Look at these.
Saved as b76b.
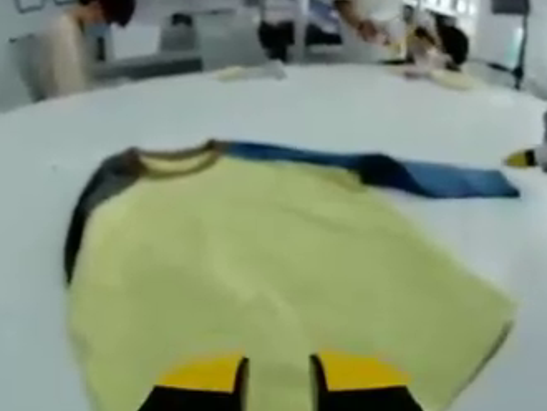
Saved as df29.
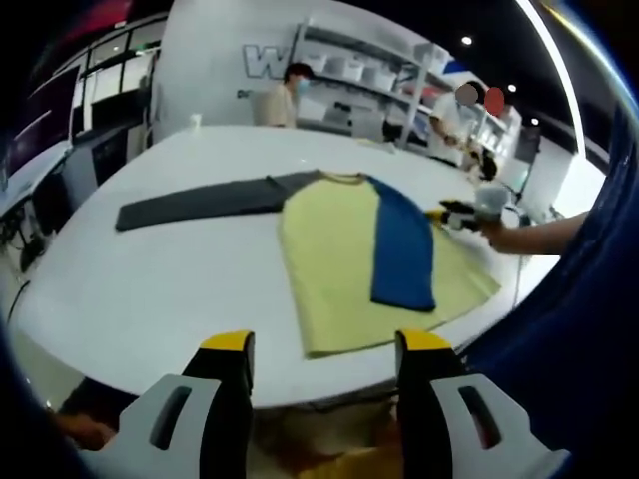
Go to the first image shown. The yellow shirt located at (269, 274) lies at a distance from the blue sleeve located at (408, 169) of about 27.9 centimeters.
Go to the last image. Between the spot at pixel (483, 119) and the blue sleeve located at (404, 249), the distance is 383.0 centimeters.
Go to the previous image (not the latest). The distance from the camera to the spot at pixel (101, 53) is 202.5 centimeters.
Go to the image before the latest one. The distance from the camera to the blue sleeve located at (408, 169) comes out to 46.4 centimeters.
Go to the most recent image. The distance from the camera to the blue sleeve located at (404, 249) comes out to 33.2 centimeters.
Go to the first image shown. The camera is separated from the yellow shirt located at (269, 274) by 28.9 centimeters.
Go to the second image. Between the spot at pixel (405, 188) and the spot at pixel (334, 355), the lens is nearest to the spot at pixel (334, 355).
